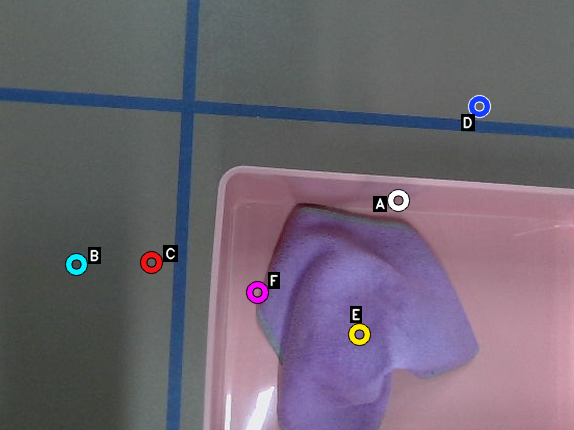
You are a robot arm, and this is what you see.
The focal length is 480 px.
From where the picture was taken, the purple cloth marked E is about 34.4 cm away.
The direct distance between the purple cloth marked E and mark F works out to 8.7 cm.
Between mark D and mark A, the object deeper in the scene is mark D.
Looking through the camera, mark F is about 38.0 cm away.
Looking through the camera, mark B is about 36.3 cm away.
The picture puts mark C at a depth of 37.1 cm.
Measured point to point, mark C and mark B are 5.6 cm apart.
